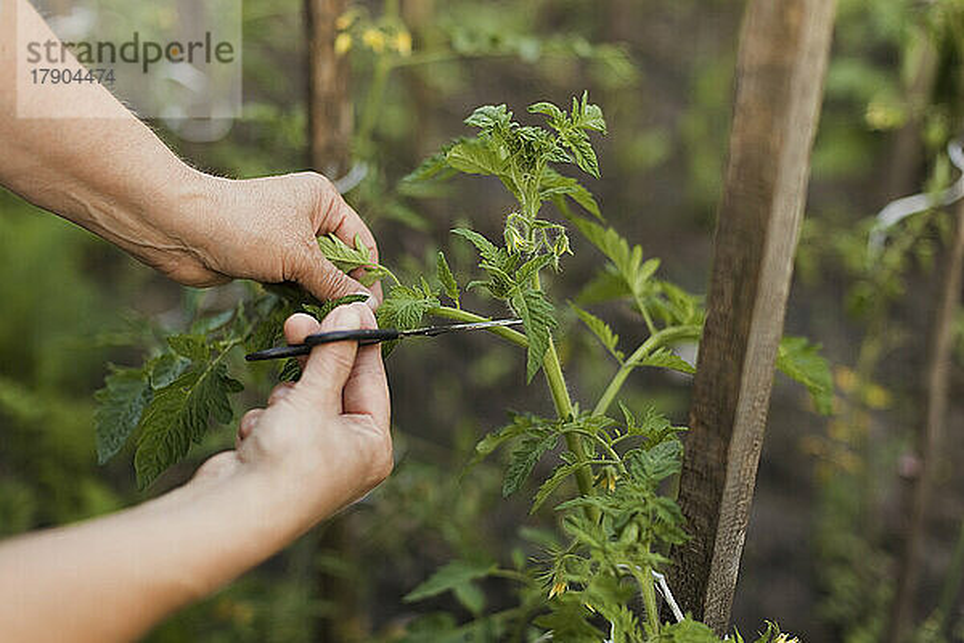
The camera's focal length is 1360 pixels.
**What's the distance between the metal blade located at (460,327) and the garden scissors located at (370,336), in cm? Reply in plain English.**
It comes to 4.5 cm.

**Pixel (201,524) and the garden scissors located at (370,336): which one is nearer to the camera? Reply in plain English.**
Should be pixel (201,524).

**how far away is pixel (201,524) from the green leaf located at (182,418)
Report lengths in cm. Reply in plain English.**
I'd say 14.3 cm.

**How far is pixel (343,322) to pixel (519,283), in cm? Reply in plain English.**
About 8.8 cm.

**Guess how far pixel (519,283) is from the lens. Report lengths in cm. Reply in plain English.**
Approximately 65.9 cm.

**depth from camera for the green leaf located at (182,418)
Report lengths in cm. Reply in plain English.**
70.8 cm, roughly.

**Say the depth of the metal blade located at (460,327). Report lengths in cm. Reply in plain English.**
67.4 cm or so.

